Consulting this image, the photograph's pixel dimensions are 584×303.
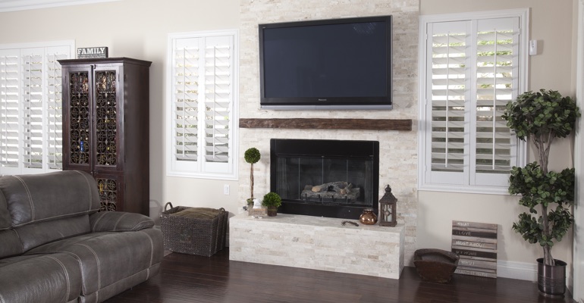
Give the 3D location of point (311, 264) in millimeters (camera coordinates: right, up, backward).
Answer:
(189, -1105, -4770)

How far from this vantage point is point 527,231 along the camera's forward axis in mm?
4219

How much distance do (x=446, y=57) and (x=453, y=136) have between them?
0.76m

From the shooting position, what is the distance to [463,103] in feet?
15.1

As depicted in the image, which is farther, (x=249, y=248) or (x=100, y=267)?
(x=249, y=248)

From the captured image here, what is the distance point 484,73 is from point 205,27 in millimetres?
3026

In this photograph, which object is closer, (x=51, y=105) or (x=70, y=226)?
(x=70, y=226)

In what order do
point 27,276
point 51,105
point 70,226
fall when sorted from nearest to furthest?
point 27,276 < point 70,226 < point 51,105

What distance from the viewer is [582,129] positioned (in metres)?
3.94

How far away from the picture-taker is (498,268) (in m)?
4.59

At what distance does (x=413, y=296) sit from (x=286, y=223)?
4.68 feet

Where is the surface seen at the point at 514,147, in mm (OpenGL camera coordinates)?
(2037, 38, -4477)

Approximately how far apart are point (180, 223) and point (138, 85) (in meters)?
1.70

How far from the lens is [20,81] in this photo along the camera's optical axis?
21.5 ft

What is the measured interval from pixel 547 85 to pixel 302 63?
228 centimetres

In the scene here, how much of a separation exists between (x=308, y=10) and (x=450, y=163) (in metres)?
2.13

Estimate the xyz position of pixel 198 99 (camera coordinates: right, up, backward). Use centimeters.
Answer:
(-107, 59, -560)

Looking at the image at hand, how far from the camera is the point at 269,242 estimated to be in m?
4.91

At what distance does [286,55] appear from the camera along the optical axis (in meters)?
5.01

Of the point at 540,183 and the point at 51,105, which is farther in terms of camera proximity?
the point at 51,105

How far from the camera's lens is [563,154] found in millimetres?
4320

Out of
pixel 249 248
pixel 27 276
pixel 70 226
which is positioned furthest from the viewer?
pixel 249 248

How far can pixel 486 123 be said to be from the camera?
14.9ft
